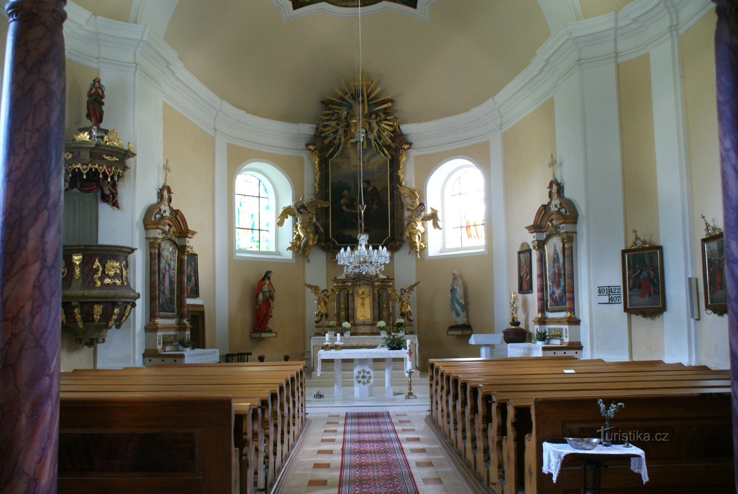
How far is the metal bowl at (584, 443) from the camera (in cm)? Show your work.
Opposite edges: (564, 439), (600, 439)
True size ~ 21.8 cm
Size in pixels = 600 - 564 = 36 px
Focal length ~ 610 px
Depth = focal length * true size / size in pixels = 610 * 21.8 / 36 = 369.4 cm
